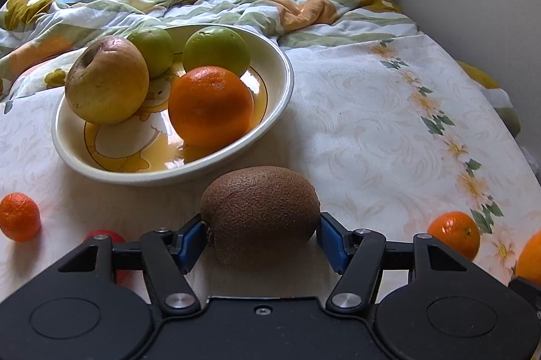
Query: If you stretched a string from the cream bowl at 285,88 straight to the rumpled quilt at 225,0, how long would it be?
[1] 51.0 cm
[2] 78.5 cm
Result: 2
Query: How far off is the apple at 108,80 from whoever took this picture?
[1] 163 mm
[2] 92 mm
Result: 1
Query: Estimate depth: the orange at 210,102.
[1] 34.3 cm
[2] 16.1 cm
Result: 2
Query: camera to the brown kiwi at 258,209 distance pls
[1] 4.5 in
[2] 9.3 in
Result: 1
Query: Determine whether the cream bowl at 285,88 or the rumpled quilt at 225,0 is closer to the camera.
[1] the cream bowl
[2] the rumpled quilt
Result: 1
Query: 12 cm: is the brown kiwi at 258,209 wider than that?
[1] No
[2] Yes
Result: 1
